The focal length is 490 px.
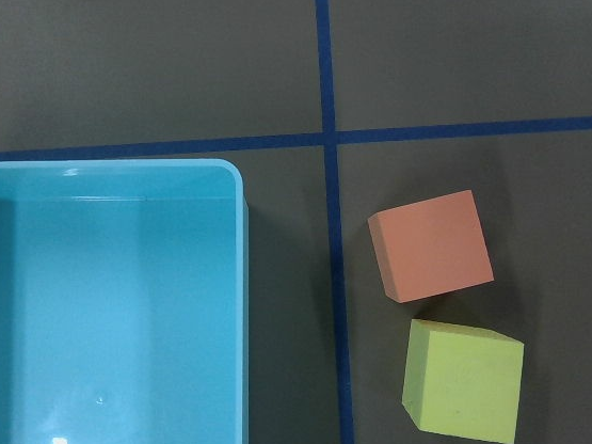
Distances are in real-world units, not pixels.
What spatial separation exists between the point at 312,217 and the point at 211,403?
0.528ft

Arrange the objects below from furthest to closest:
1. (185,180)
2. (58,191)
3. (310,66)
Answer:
(310,66) > (58,191) > (185,180)

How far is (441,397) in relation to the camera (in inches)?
12.35

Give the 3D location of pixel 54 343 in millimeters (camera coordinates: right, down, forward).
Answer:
(-185, 93, 377)

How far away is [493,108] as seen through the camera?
384 millimetres

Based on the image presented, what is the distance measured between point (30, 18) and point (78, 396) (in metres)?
0.30

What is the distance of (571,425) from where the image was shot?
367 millimetres

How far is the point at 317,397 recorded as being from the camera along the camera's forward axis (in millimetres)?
374

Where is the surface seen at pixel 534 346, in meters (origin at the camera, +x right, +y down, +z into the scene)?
(0.180, 0.094, 0.372)

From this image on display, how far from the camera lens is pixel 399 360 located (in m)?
0.37

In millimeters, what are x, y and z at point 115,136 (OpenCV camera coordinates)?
(-143, -68, 392)

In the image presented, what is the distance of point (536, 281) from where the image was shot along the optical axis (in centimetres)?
37.5

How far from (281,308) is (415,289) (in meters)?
0.11

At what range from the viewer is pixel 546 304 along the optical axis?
0.37 m

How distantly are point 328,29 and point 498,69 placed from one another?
0.14 metres

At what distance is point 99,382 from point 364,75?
31.2cm

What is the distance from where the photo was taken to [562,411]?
368 millimetres

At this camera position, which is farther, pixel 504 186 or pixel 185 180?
pixel 504 186

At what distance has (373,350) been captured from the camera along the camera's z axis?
0.38m

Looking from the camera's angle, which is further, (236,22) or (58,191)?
(236,22)

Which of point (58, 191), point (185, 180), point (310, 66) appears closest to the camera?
point (185, 180)

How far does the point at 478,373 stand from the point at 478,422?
0.03 metres
